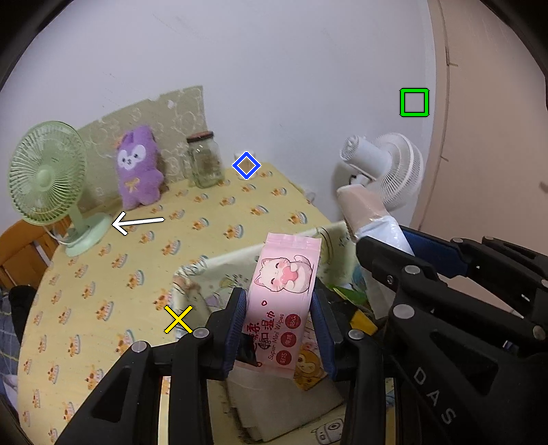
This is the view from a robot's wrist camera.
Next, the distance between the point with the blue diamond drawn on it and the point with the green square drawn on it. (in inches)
33.6 in
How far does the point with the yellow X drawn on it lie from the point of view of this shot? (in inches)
4.8 in
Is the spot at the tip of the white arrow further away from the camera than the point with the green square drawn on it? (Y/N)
N
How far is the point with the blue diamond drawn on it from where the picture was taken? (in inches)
20.5 in
